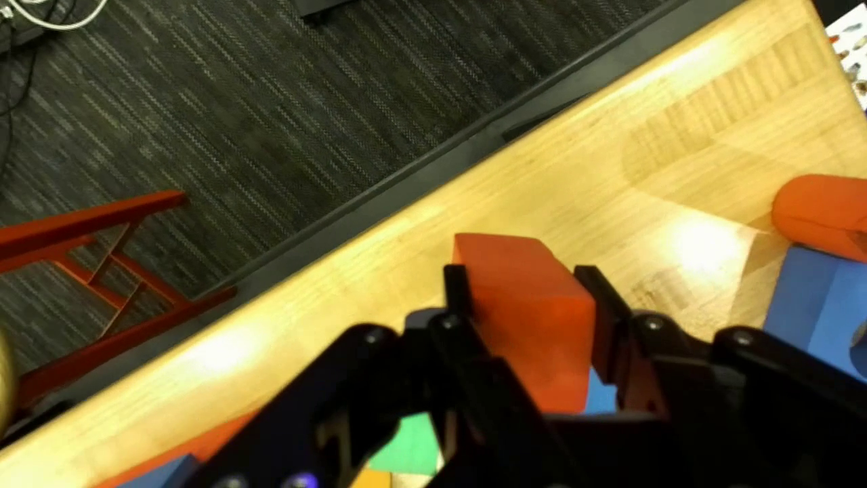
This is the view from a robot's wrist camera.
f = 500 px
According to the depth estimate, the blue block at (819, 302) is 249 millimetres from the camera.
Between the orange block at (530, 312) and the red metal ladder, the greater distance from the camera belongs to the red metal ladder.
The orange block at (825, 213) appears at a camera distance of 235 millimetres.
